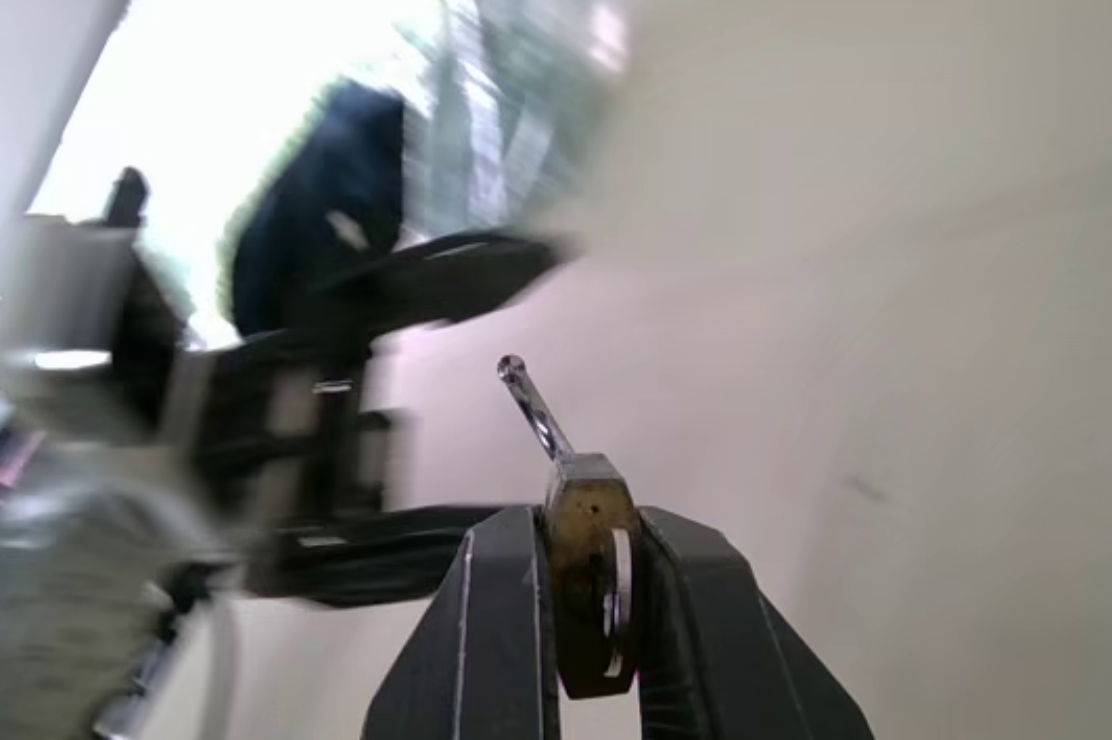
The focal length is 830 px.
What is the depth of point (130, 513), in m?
0.225
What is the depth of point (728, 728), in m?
0.063
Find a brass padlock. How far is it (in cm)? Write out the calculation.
Location: (590, 575)
Edges: (541, 529), (638, 510)
Span in the image = √((638 − 541)² + (529 − 510)²) = 99 px
True span ≈ 1.1 cm
Depth = focal length × true span / span in the image = 830 × 1.1 / 99 = 9.2 cm
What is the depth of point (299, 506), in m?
0.206
